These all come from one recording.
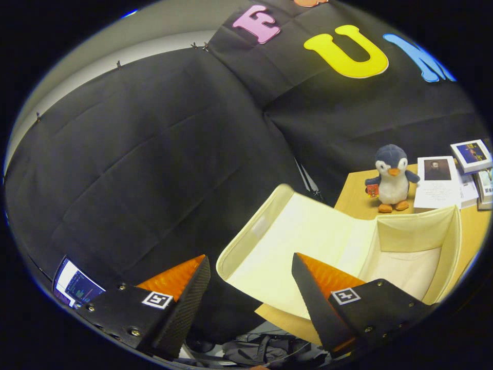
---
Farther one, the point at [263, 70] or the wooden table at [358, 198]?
The point at [263, 70]
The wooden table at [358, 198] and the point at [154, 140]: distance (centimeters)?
Approx. 86.6 centimeters
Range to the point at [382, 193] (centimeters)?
Approx. 41.5 centimeters
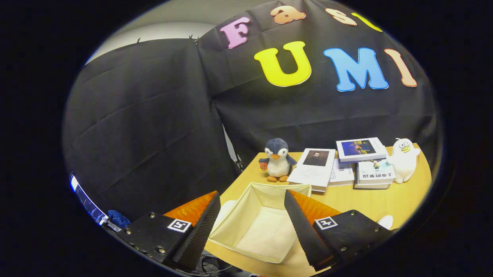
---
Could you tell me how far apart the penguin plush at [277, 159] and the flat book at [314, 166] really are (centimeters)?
Approx. 17.2 centimeters
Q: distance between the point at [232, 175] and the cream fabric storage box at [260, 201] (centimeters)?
Approx. 79.4 centimeters
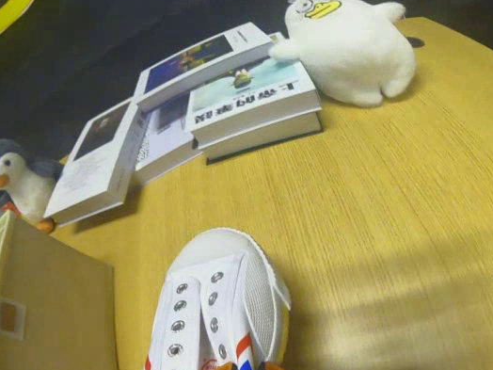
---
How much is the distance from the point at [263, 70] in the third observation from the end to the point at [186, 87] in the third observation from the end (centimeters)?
Approx. 42.4 centimeters
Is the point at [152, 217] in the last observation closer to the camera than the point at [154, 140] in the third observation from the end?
Yes
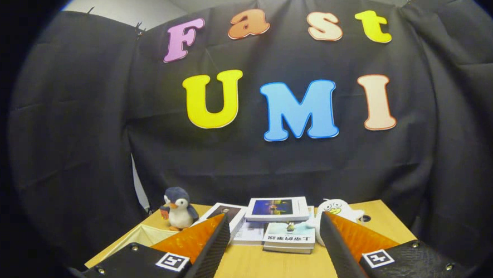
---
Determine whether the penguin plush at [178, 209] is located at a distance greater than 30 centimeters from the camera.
Yes
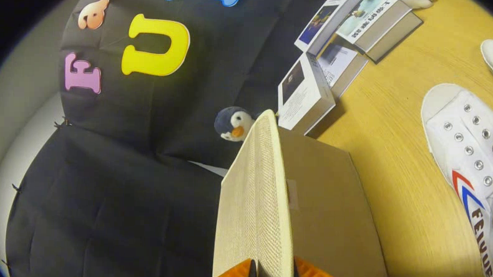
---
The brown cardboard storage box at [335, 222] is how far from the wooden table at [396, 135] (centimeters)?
Approx. 17.5 centimeters
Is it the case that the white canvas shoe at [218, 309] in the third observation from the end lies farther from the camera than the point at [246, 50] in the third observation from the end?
No
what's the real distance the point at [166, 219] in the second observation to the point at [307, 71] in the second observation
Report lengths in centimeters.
Approx. 85.1 centimeters
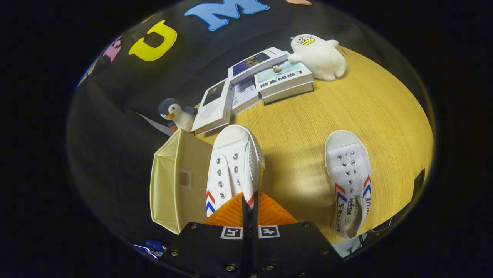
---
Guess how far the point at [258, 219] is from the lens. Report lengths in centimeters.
Approx. 8.3 centimeters
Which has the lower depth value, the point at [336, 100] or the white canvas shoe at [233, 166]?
The white canvas shoe at [233, 166]
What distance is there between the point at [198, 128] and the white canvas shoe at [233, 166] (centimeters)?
Approx. 33.9 centimeters
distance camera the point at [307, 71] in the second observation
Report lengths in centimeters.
Approx. 60.3 centimeters
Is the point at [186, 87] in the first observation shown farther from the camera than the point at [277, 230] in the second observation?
Yes
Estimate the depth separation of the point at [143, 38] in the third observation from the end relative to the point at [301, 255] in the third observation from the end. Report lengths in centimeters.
Approx. 55.6 centimeters
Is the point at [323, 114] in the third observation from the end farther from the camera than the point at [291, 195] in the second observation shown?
Yes
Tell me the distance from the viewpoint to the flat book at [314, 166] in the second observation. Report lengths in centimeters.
Approx. 50.0 centimeters
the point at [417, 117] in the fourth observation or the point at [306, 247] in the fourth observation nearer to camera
The point at [306, 247] in the fourth observation
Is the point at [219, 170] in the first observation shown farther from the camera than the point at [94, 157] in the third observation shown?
Yes
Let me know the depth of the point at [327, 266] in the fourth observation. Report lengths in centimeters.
Approx. 38.1 centimeters
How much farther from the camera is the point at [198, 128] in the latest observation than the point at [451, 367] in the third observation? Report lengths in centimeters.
26.4 centimeters
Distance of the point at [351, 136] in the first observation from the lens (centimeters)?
Approx. 69.3 centimeters
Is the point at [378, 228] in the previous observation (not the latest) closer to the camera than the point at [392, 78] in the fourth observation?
Yes
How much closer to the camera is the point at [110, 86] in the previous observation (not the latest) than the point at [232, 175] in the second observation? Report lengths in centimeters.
34.0 centimeters
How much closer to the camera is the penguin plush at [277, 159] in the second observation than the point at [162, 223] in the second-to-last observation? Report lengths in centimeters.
26.4 centimeters
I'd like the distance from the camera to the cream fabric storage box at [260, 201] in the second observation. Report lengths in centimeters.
Approx. 43.1 centimeters
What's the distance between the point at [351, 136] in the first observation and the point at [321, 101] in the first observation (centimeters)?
Approx. 25.0 centimeters
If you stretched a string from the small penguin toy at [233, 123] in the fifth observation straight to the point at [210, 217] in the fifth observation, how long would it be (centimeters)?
Approx. 64.9 centimeters
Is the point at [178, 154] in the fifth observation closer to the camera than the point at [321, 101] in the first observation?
No
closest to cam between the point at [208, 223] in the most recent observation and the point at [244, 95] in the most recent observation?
The point at [208, 223] in the most recent observation
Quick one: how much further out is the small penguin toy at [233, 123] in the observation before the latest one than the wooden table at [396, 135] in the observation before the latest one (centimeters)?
Approx. 29.7 centimeters
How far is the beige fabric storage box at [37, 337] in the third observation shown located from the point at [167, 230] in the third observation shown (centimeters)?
Approx. 22.3 centimeters
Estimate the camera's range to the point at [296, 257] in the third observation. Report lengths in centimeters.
Approx. 29.0 centimeters
